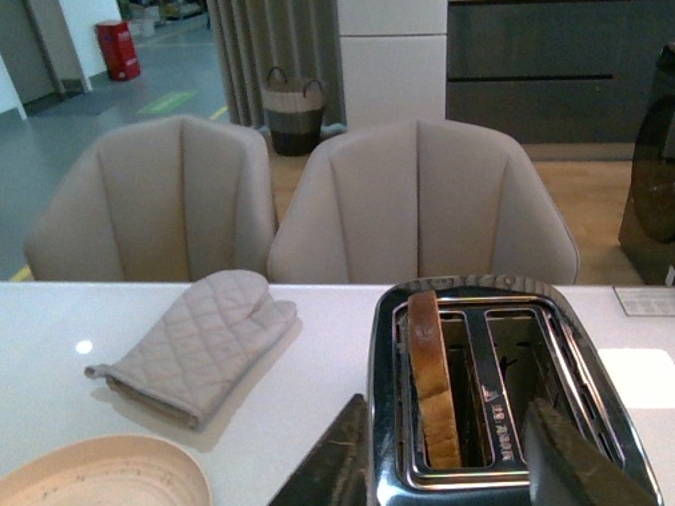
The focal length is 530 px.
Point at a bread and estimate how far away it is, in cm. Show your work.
Pixel: (435, 375)
Edges: (414, 383), (448, 378)
Span in the image = √((448 - 414)² + (383 - 378)²) = 34 px
Real span ≈ 2.0 cm
Depth = focal length × real span / span in the image = 530 × 2.0 / 34 = 31.2 cm
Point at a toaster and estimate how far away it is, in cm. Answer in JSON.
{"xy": [496, 505], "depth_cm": 26.3}
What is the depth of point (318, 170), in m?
0.881
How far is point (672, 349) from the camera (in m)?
0.657
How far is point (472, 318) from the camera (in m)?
0.395
